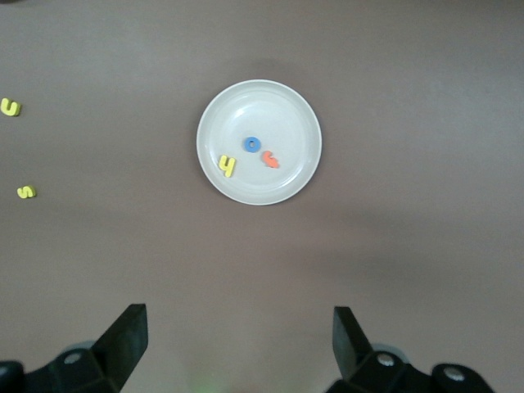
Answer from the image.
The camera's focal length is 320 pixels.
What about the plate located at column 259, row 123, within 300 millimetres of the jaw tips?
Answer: No
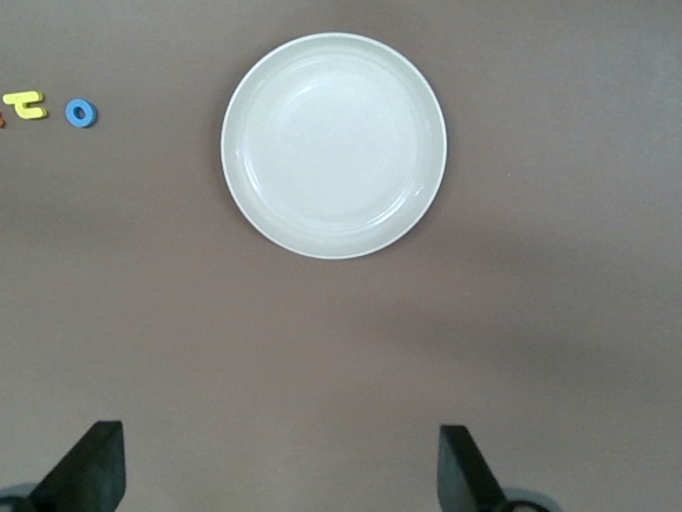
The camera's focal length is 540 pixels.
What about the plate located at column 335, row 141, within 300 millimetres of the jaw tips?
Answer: No
